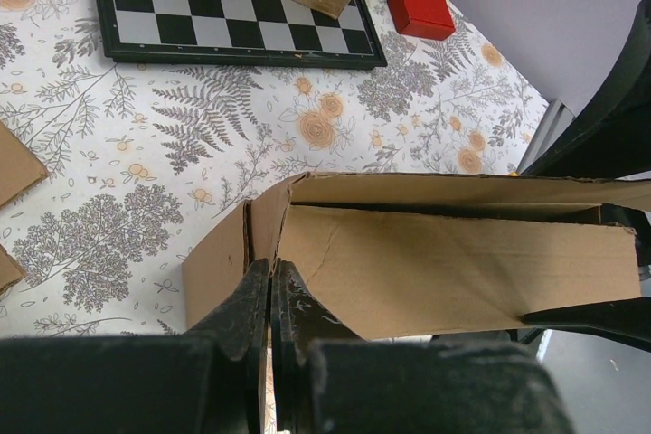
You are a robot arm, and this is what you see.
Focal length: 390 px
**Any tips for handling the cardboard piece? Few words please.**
Grip lightly so it doesn't crush.

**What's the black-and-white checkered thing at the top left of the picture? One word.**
Chessboard

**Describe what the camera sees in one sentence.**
A dark gripper is holding an open piece of folded cardboard over a table with a floral-patterned cover, with a checkered board and a small red object near the top.

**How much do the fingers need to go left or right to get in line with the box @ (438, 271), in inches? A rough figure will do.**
right: 3 inches

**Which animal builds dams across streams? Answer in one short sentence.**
Beavers build dams across streams.

